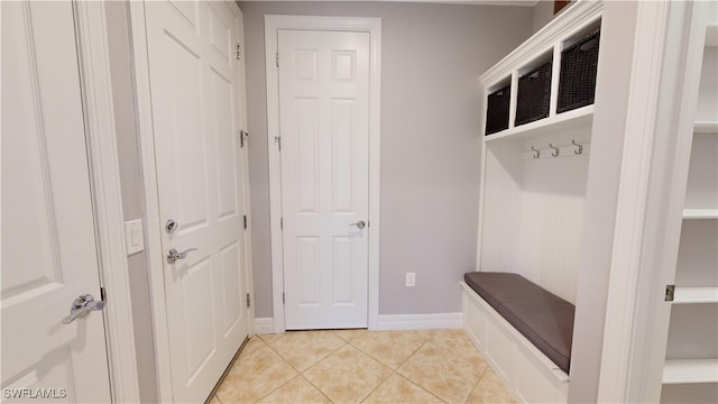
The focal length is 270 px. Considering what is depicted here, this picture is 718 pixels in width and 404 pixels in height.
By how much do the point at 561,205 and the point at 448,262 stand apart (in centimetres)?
90

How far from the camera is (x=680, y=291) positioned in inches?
41.9

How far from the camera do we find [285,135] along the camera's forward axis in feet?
6.77

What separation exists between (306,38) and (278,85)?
0.41 m

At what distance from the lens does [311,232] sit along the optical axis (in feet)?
7.10

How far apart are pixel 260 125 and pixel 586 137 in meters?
2.16

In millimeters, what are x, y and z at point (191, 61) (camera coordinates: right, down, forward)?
(-854, -717, 1355)

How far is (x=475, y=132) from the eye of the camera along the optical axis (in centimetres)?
215

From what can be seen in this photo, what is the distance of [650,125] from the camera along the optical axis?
0.81m

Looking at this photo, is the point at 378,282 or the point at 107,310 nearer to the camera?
the point at 107,310

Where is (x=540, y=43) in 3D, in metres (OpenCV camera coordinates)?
(0.99, -0.87, 1.46)

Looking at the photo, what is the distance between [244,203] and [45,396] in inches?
54.7

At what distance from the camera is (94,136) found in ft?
2.76

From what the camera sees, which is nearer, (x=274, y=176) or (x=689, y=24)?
(x=689, y=24)

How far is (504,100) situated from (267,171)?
1.81 metres

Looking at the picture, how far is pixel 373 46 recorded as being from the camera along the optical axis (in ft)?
6.69

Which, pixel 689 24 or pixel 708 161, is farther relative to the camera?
pixel 708 161

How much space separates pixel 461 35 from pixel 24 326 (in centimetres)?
270

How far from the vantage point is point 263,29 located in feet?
6.51

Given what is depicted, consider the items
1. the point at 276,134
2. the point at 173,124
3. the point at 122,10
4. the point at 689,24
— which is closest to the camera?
the point at 689,24

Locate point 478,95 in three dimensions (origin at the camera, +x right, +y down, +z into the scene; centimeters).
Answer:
(96, -85, 213)

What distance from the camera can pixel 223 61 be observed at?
5.57ft

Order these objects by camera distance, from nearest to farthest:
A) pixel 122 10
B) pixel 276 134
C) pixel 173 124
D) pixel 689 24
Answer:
pixel 689 24, pixel 122 10, pixel 173 124, pixel 276 134
